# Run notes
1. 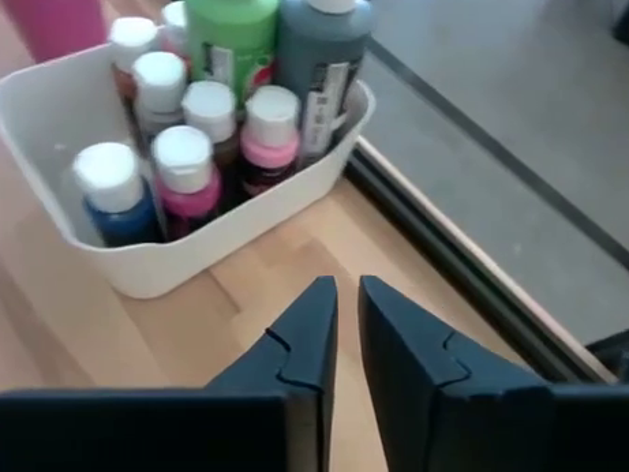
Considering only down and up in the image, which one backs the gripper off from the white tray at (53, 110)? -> Down.
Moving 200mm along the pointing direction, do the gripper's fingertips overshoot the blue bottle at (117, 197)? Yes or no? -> Yes.
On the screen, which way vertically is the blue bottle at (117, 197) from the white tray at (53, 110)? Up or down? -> Down.
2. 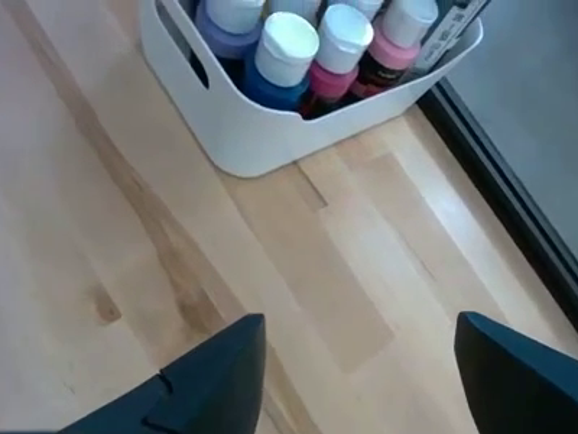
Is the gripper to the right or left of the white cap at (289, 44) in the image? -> Right.
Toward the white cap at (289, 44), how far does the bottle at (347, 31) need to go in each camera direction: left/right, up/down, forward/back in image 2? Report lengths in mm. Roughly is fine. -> Left by 27mm, down by 15mm and back by 18mm.
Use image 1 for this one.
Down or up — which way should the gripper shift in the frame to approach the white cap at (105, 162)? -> Up.
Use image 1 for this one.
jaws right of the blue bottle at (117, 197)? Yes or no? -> Yes.
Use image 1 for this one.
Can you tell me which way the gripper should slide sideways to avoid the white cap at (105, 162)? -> Right.
